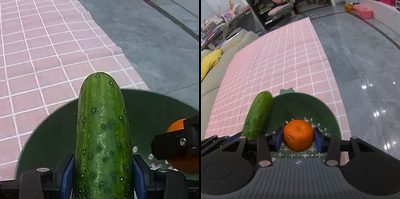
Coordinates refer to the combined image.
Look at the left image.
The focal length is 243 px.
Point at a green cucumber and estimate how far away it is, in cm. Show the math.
Pixel: (102, 152)
Endpoints: (74, 150), (131, 150)
Size in the image = 131 − 74 = 57 px
True size ≈ 3.2 cm
Distance from the camera = focal length × true size / size in the image = 243 × 3.2 / 57 = 13.6 cm
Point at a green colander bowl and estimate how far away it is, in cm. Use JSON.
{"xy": [46, 139], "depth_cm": 21.2}
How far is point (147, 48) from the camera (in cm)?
119.5
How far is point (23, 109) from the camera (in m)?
0.322
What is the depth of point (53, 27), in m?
0.489
